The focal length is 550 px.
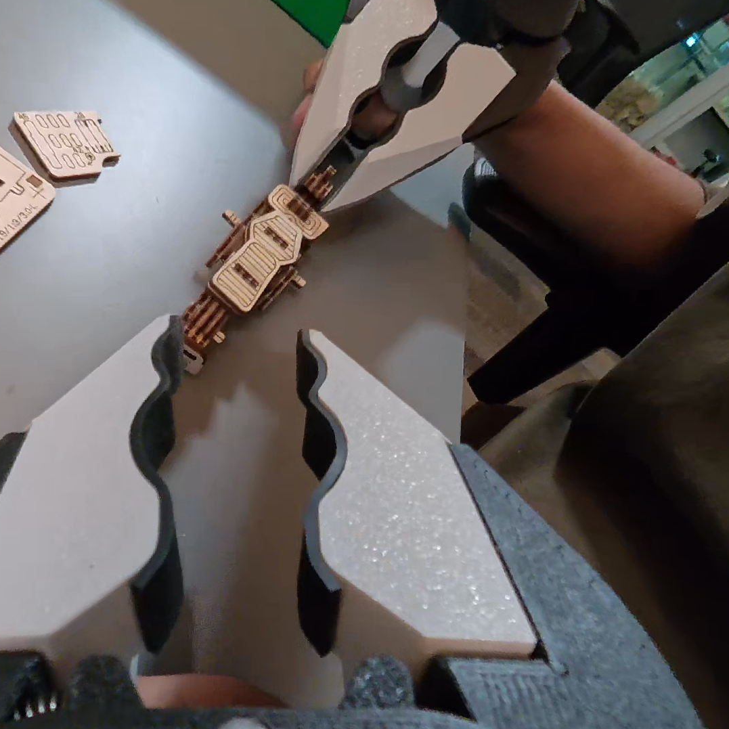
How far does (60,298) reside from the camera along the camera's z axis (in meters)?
0.156

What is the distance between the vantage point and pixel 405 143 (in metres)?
0.218

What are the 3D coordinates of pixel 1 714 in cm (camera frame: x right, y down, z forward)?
(-3.7, 3.6, 4.8)

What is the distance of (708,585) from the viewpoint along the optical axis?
0.234m

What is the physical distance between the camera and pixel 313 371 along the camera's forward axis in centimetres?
12.4

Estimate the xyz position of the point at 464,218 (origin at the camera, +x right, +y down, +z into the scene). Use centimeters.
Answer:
(6.5, -10.5, 42.5)

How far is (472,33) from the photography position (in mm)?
251

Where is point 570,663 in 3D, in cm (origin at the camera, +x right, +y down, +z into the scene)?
(2.2, 3.4, 6.7)

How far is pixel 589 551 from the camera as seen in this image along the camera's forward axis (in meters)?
0.264

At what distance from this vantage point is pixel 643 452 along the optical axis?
28.7 cm

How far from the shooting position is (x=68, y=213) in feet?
0.567

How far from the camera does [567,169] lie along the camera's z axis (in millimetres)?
391
